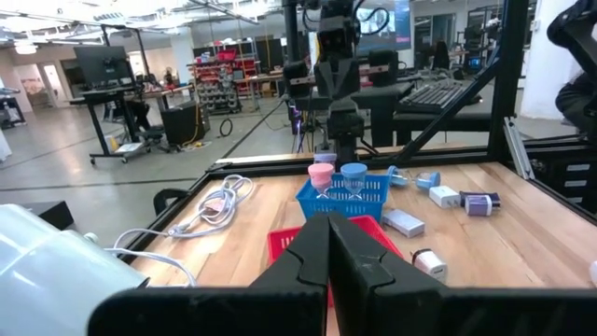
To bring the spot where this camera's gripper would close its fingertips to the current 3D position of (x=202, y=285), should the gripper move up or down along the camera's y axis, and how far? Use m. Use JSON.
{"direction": "down", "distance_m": 0.141}

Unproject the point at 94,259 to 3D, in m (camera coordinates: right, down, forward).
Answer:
(-0.202, 0.087, 0.292)

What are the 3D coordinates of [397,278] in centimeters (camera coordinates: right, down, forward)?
(2.0, 2.2, 6.2)

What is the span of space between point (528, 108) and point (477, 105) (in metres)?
3.436

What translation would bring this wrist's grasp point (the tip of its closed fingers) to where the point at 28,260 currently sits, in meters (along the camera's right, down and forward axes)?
(-0.244, 0.058, 0.146)

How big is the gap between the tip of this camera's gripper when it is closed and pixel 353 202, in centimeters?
39.1

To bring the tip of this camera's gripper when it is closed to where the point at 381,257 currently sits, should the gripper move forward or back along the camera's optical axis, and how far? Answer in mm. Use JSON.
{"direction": "back", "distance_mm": 38}

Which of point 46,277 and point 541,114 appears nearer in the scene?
point 46,277

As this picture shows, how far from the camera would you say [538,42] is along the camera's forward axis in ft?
10.992

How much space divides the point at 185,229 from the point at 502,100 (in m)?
0.727

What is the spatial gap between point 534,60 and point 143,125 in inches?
196.62

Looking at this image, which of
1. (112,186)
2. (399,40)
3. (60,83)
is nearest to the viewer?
(399,40)

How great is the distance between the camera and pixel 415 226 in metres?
0.472

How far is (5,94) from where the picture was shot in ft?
15.454

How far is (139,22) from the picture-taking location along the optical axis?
459.7cm

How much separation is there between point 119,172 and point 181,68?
85.47 inches

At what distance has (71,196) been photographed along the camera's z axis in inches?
119.41

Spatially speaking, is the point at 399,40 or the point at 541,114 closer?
the point at 399,40

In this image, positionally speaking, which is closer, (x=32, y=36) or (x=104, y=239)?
(x=104, y=239)

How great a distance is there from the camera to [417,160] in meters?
0.735

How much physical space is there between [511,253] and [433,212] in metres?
0.139

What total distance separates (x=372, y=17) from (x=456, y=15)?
3.866 m

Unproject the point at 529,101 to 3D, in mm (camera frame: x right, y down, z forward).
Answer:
(2711, -826, 3550)

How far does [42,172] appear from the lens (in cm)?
386.5

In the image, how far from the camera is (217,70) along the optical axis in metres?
4.890

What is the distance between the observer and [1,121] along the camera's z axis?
4752 mm

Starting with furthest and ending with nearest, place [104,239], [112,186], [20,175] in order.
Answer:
1. [20,175]
2. [112,186]
3. [104,239]
